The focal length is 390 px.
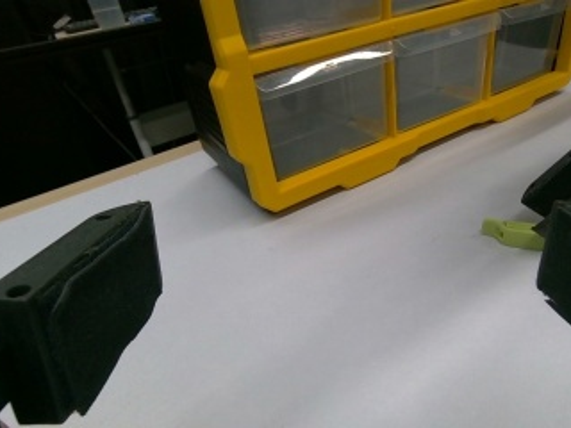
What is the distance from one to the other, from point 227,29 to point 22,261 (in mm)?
241

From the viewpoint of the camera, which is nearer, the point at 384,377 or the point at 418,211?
the point at 384,377

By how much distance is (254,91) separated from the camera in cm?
25.8

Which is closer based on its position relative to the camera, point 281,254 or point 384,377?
point 384,377

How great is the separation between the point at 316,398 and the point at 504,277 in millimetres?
128

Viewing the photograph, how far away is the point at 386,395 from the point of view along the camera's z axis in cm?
17.1

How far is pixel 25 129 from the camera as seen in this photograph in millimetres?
1207

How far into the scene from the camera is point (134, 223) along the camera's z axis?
0.09m

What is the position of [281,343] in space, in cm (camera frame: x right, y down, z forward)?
(-0.2, 6.9, 20.7)

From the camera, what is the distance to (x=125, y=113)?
4.130 feet

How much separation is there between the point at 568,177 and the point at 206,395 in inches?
9.13

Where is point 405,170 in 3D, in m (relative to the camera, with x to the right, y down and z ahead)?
(0.108, -0.039, 0.337)

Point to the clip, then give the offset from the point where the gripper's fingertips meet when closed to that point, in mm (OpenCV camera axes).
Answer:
(513, 232), offset (121, 10, 118)

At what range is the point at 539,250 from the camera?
224 millimetres

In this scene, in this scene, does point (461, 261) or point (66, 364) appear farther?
point (461, 261)

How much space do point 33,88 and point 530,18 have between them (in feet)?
4.15

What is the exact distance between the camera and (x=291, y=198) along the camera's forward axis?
0.991 ft

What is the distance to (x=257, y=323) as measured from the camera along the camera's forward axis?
22.3 centimetres
